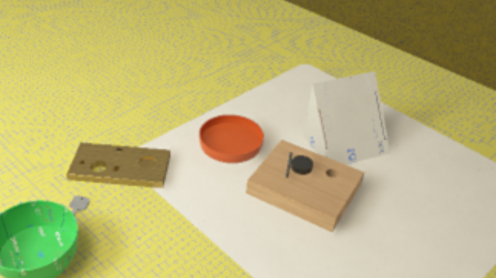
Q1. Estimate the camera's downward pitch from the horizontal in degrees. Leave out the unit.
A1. 39

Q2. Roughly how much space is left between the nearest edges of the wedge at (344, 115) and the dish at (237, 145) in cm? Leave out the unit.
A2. 7

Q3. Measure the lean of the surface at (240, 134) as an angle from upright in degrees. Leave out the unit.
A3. 89

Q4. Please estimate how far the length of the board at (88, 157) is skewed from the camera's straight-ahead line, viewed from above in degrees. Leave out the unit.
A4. 89

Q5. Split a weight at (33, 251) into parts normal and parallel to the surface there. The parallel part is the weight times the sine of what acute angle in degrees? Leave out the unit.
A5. 0

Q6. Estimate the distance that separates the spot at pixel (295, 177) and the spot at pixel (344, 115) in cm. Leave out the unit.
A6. 14

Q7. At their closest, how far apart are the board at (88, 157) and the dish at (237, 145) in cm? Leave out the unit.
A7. 5

